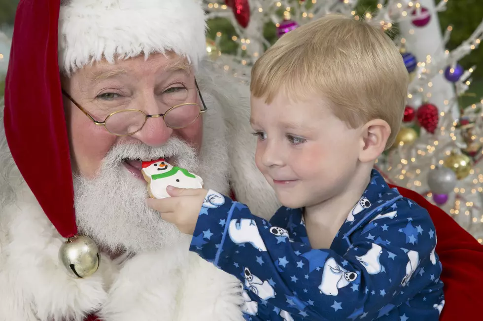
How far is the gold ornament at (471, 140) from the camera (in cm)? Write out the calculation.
Edges: (470, 123), (473, 156)
Physical size ≈ 20.8 cm
Size in pixels = sqrt((473 - 470)^2 + (156 - 123)^2) = 33 px
Focal length ≈ 510 px
Distance from the camera = focal length * physical size / size in pixels = 510 * 20.8 / 33 = 321.5 cm
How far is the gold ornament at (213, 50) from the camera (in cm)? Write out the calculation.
Edges: (208, 38), (214, 60)
Physical size ≈ 11.5 cm
Size in pixels = sqrt((214 - 208)^2 + (60 - 38)^2) = 23 px
Distance from the camera = focal length * physical size / size in pixels = 510 * 11.5 / 23 = 255.0 cm
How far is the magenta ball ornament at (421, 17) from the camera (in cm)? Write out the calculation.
Edges: (421, 6), (421, 27)
Physical size ≈ 11.8 cm
Size in pixels = 27 - 6 = 21 px
Distance from the camera = focal length * physical size / size in pixels = 510 * 11.8 / 21 = 286.6 cm
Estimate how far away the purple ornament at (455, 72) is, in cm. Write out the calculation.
Edges: (459, 64), (448, 80)
Physical size ≈ 11.9 cm
Size in pixels = sqrt((459 - 448)^2 + (80 - 64)^2) = 19 px
Distance from the camera = focal length * physical size / size in pixels = 510 * 11.9 / 19 = 319.4 cm
